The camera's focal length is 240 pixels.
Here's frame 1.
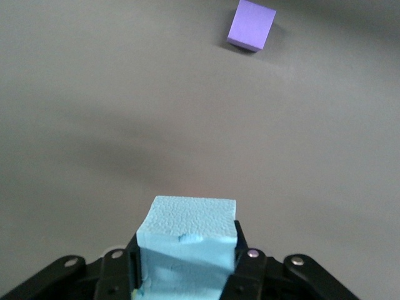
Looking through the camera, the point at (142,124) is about 50.8 centimeters away.
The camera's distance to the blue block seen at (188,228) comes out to 13.3 centimeters.
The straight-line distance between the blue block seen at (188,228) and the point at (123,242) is 53.3 centimeters.
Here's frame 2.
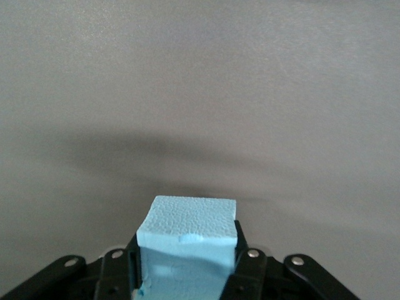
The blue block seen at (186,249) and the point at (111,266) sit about 3.7 centimeters from each other.
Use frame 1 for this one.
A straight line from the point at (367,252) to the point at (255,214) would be 28.1 centimeters long.
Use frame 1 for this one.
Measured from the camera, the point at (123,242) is 59.7 centimeters away.
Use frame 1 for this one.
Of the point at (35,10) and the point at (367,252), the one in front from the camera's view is the point at (35,10).
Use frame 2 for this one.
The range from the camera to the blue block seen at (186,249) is 12.5 centimeters.
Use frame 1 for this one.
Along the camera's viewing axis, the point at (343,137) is 48.8 centimeters out.
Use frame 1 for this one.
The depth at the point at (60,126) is 52.2 centimeters.
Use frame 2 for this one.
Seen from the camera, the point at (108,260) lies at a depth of 11.3 centimeters.
